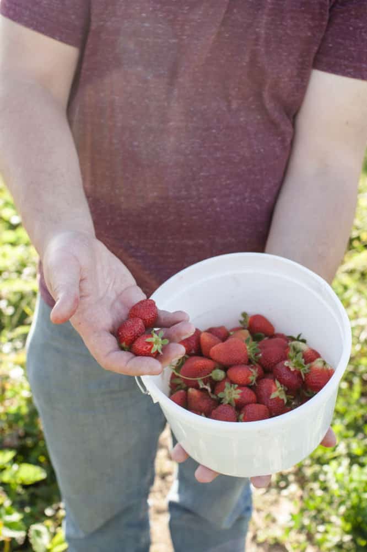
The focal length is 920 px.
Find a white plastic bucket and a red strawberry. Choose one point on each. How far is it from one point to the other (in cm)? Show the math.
White plastic bucket: pixel (289, 316), depth ≈ 101.3 cm
Red strawberry: pixel (230, 353), depth ≈ 94.1 cm
Gap in the image plane ≈ 7.7 cm
Depth gap = 101.3 − 94.1 = 7.2 cm
Straight-line distance = √(gap in the image plane² + depth gap²) = √(7.7² + 7.2²) = 10.5 cm
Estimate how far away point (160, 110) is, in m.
0.966
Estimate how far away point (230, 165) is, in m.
1.003
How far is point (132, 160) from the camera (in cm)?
98.8
